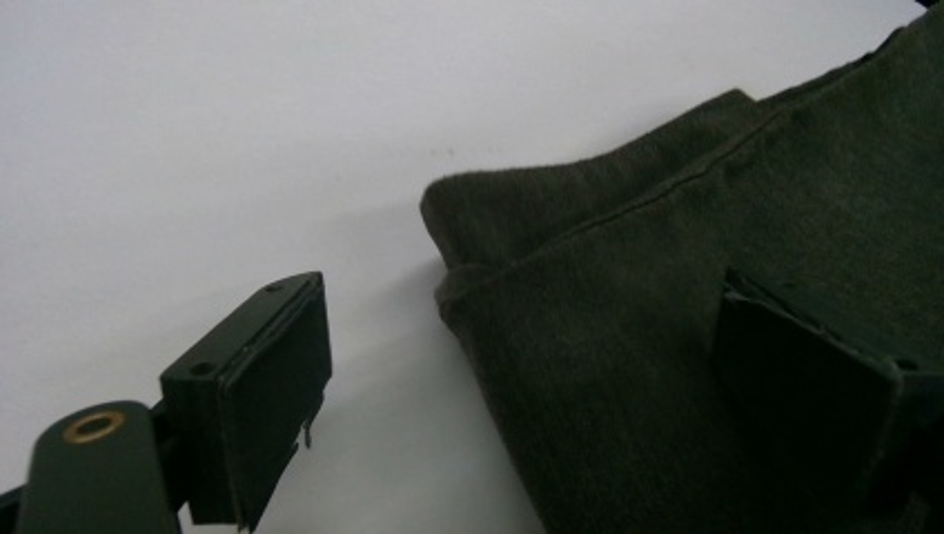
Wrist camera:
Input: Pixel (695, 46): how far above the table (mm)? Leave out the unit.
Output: 0
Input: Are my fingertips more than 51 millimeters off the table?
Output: No
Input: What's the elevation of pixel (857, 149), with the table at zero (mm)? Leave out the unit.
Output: 26
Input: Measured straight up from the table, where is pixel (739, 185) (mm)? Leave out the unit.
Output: 19
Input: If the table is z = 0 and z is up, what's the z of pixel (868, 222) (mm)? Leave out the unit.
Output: 19
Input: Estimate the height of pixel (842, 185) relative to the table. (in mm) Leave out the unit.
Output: 22
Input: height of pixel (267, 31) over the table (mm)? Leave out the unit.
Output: 0
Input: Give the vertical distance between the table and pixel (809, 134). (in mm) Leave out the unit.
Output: 26
